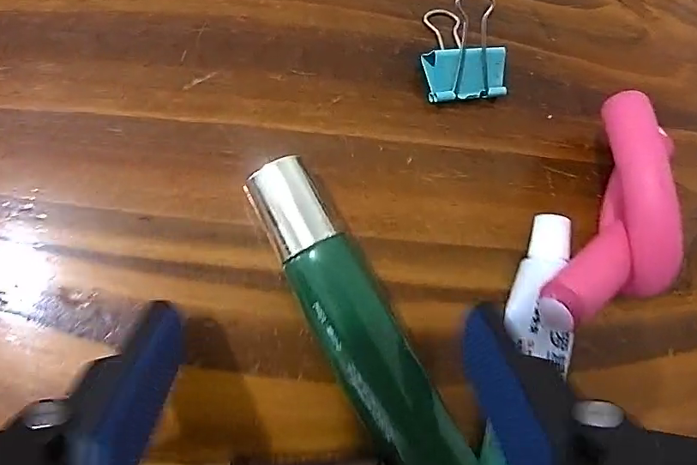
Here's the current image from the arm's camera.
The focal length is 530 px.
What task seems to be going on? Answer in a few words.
Picking up the green tube
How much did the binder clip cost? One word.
Unknown
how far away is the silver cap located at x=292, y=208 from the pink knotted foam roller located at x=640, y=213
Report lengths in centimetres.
9.2
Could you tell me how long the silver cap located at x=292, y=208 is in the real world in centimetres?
2.3
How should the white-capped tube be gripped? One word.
Gently
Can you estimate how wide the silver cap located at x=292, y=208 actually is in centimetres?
1.5
